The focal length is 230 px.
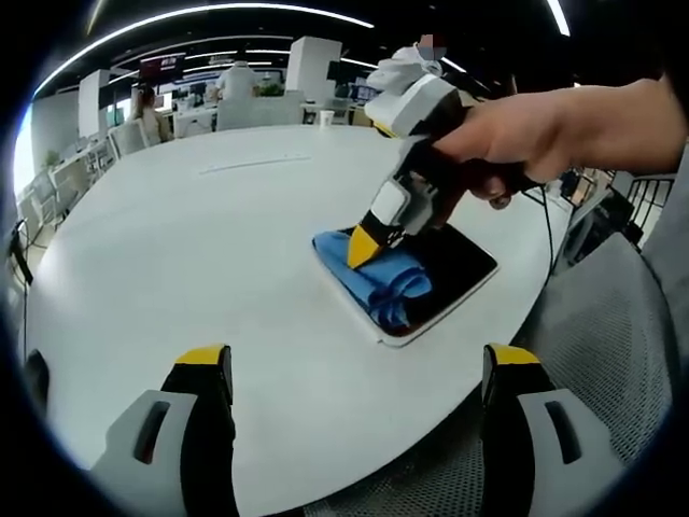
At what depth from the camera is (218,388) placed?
0.067 metres

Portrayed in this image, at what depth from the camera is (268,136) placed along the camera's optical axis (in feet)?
2.641

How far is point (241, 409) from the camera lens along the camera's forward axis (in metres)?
0.128

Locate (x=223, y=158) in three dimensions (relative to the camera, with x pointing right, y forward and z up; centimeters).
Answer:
(-41.0, 59.0, 31.5)

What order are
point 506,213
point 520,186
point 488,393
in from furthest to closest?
point 506,213 > point 520,186 > point 488,393

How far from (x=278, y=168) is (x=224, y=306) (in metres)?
0.462

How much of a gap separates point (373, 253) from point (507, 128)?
0.150 metres

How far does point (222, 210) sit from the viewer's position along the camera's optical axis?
34.7 cm

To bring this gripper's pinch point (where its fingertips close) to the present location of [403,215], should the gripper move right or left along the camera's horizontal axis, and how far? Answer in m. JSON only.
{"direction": "right", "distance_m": 0.042}

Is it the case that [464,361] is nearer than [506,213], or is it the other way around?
[464,361]

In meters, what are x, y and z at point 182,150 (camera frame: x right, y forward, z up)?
(-0.741, 0.701, 0.470)

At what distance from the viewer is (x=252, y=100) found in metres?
0.938

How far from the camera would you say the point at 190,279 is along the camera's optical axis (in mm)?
217

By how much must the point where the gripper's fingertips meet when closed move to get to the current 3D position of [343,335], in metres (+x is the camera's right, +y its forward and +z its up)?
(-0.005, 0.075, -0.020)

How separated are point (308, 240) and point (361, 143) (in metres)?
0.747

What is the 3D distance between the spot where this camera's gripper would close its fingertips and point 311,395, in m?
0.067

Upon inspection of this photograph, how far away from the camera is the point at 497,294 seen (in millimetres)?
274

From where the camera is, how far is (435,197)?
168 millimetres

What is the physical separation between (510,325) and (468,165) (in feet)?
0.674

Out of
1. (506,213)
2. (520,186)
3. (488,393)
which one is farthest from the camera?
(506,213)

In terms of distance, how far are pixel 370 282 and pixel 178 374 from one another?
16.7 cm

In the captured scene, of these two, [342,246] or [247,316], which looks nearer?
[247,316]

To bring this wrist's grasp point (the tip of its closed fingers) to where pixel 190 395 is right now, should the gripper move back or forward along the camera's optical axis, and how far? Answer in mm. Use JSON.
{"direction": "back", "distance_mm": 66}

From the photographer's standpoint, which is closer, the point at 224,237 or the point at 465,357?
the point at 465,357

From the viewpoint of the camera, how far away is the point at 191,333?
16.7cm

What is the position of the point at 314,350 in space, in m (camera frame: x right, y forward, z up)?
(-0.032, 0.183, -0.079)

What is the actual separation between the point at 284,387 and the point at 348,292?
0.393 feet
